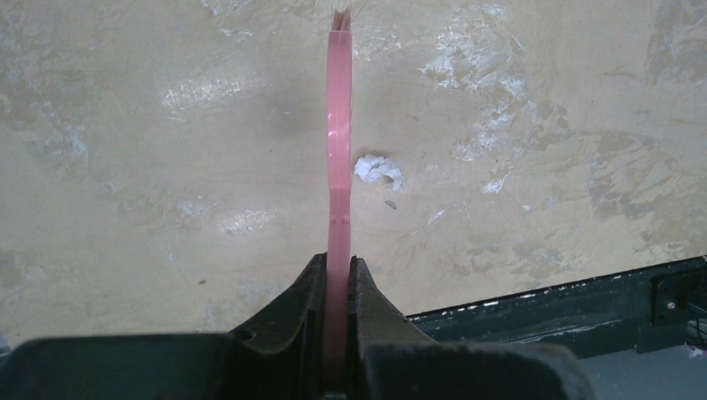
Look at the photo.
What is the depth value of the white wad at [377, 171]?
355 mm.
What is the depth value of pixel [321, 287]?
107 mm.
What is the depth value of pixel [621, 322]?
446 mm.
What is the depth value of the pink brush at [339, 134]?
140 mm.
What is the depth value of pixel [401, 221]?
383 mm.
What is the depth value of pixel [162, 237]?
364 mm.
